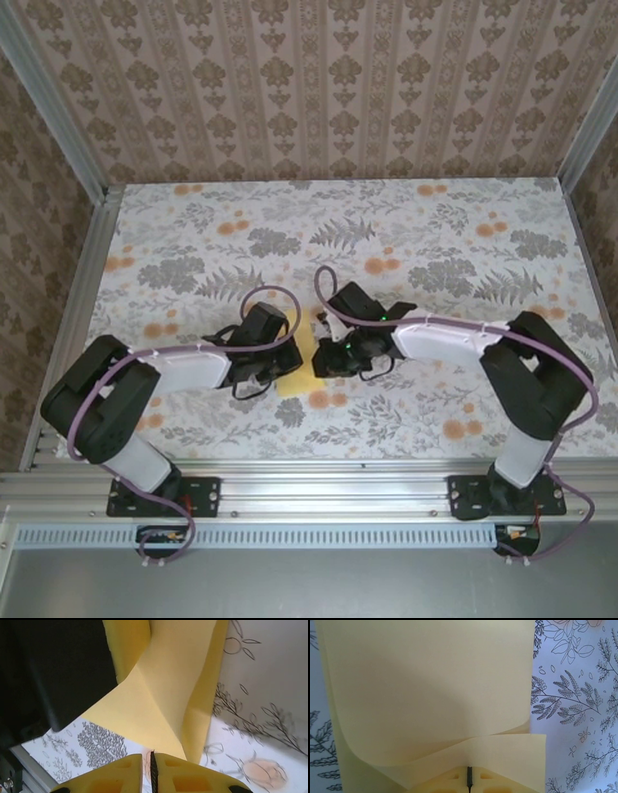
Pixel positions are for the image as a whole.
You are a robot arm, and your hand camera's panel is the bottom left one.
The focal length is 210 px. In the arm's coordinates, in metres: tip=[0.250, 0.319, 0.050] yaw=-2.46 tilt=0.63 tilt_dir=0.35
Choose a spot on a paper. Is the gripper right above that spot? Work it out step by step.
Paper: pixel (176, 686)
Spot straight below the gripper: (185, 728)
Offset right in the image ≈ -0.006 m
Offset up in the image ≈ 0.024 m
Image right, in the arm's axes = (cos(yaw), sin(yaw)) = (cos(-2.46), sin(-2.46)) = (-0.777, -0.630)
Image up, in the arm's axes = (-sin(yaw), cos(yaw)) = (0.630, -0.777)
Move = offset right × image right + offset up × image up = -0.006 × (-0.777, -0.630) + 0.024 × (0.630, -0.777) = (0.020, -0.015) m
New position = tip + move = (0.250, 0.319) + (0.020, -0.015) = (0.270, 0.304) m
Distance to move = √(0.020² + (-0.015)²) = 0.025 m
Lined up (within 0.02 m)? 0.025 ≥ 0.02, so no
